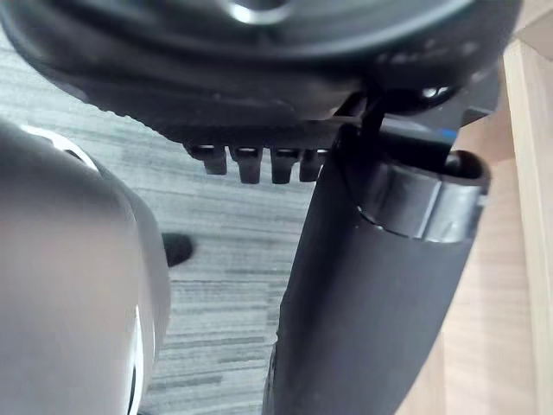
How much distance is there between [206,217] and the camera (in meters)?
0.587

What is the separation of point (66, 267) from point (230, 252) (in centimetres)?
52.0

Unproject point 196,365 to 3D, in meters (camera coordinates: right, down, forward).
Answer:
(-0.188, 0.297, 0.540)

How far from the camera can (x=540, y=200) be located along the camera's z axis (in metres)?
0.261

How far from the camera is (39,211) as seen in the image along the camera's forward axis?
7.7cm

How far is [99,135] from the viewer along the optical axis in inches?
20.83

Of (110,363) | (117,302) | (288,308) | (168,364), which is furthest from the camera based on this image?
(168,364)

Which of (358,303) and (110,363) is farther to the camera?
(110,363)

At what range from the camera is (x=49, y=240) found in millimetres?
78

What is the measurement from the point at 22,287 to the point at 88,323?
3.8 cm

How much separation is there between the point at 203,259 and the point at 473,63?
0.583 m

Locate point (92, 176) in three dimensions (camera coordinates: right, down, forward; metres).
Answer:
(-0.081, -0.019, 0.108)

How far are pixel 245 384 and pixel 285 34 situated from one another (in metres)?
0.664

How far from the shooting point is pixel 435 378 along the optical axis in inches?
26.57

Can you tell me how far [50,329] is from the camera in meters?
0.101

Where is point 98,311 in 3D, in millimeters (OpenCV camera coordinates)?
(-70, 33, 96)

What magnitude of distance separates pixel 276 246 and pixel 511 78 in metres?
0.503

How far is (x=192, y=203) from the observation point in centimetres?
57.9

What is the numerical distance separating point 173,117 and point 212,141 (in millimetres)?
31

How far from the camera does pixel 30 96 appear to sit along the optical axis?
49.3cm

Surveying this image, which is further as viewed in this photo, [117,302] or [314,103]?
[117,302]

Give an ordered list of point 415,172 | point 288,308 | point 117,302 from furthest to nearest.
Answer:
1. point 117,302
2. point 288,308
3. point 415,172

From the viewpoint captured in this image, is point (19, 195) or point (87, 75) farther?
point (19, 195)
